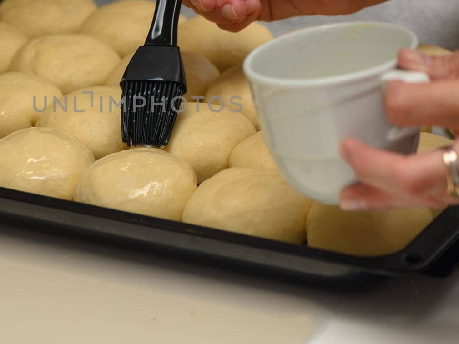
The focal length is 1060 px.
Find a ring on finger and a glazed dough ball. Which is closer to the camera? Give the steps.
Ring on finger: pixel (458, 182), depth ~ 47.1 cm
Glazed dough ball: pixel (364, 228), depth ~ 56.4 cm
Depths: 47.1 < 56.4
Closer to the camera: ring on finger
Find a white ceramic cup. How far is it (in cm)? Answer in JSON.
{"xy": [329, 98], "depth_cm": 47.1}
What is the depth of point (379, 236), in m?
0.56
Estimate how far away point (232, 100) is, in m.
0.71
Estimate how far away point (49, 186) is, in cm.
62.0
